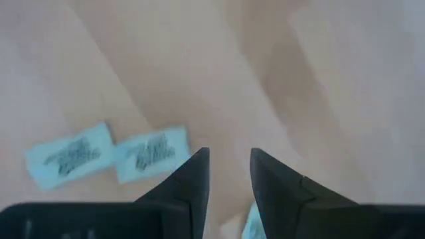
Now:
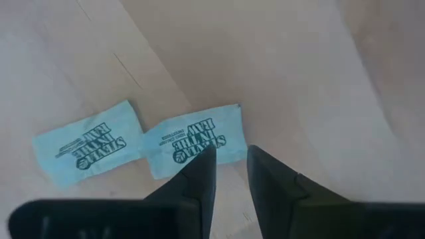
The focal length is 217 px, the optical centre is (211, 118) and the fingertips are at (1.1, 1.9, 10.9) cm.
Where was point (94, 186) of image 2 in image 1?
[71, 188]
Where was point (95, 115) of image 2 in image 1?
[78, 133]
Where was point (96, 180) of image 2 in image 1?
[73, 183]
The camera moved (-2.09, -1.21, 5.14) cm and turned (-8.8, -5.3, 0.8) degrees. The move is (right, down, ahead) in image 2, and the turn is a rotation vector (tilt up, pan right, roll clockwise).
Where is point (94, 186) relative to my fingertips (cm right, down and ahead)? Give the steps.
Same point in image 1: (71, 188)
Lens distortion: small
Without the rotation = (71, 188) rotated by (8.8, 5.3, -0.8) degrees = (103, 152)
Parallax in y = 152 − 186 = -34 px
Pixels from centre = 152 − 118 = 34 px
Depth = (focal length × move down − pixels from centre × move ahead) / parallax = (217 × (-1.21) − 34 × 5.14) / (-34) = (-262.57 − 174.76) / (-34) = -437.33 / (-34) = 12.9 cm
Right of the camera = (x − centre x) × depth / focal length = (94 − 211) × 12.9 / 217 = -7.0 cm
Down from the camera = (y − centre y) × depth / focal length = (186 − 118) × 12.9 / 217 = 4.0 cm
From the fingertips = (right, down, depth) − fingertips = (-7.0, 4.0, 12.9) − (1.1, 1.9, 10.9) = (-8.1, 2.1, 2.0) cm
If I closed now, would that point be between the fingertips? no
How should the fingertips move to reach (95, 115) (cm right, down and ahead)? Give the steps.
Same point in image 1: (78, 133)
Lens distortion: small
Without the rotation = (78, 133) rotated by (8.8, 5.3, -0.8) degrees = (104, 101)
Parallax in y = 101 − 115 = -14 px
Pixels from centre = 101 − 118 = -17 px
Depth = (focal length × move down − pixels from centre × move ahead) / parallax = (217 × (-1.21) − (-17) × 5.14) / (-14) = (-262.57 − (-87.38)) / (-14) = -175.19 / (-14) = 12.5 cm
Right of the camera = (x − centre x) × depth / focal length = (95 − 211) × 12.5 / 217 = -6.7 cm
Down from the camera = (y − centre y) × depth / focal length = (115 − 118) × 12.5 / 217 = -0.2 cm
From the fingertips = (right, down, depth) − fingertips = (-6.7, -0.2, 12.5) − (1.1, 1.9, 10.9) = (-7.8, -2.1, 1.6) cm
If I closed now, would that point be between the fingertips? no
